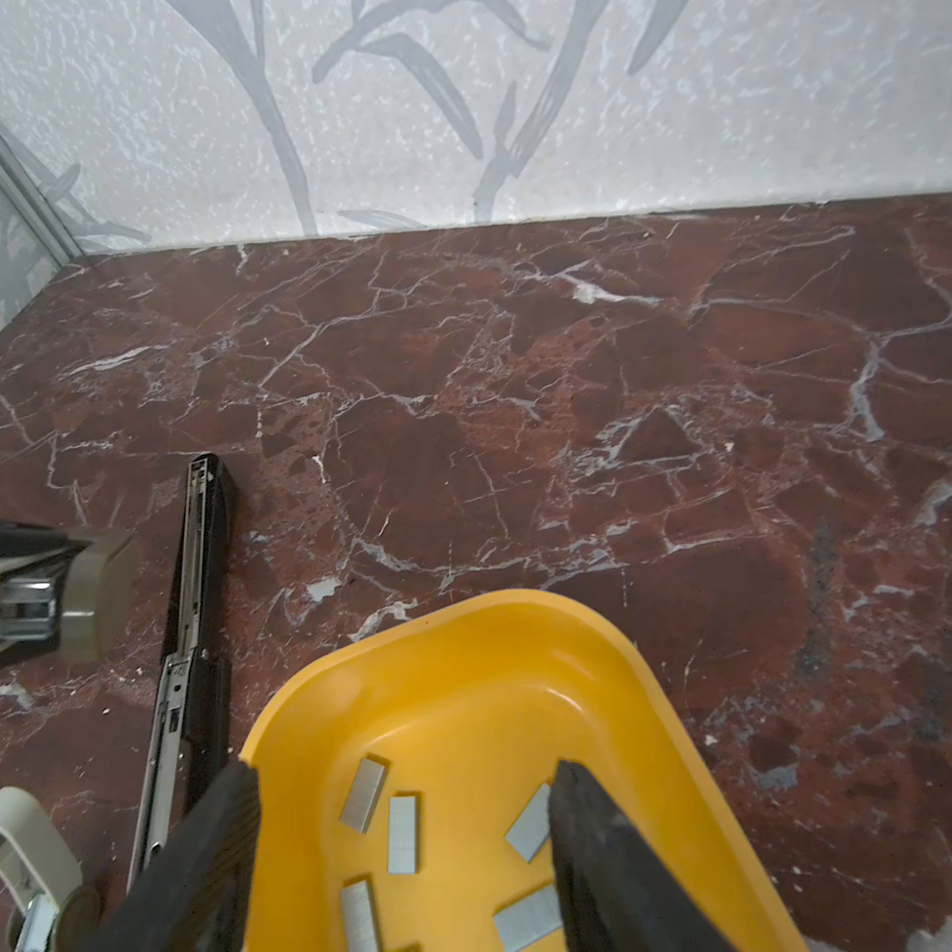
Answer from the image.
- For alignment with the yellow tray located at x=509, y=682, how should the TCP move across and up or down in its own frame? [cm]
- Right: 5.6 cm, down: 11.0 cm.
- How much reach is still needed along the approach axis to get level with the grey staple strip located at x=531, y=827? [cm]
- 7.7 cm.
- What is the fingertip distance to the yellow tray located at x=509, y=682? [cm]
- 17.7 cm.
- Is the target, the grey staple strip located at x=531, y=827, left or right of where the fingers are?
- Right.
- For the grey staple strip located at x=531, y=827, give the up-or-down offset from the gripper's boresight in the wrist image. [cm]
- Down: 13.5 cm.
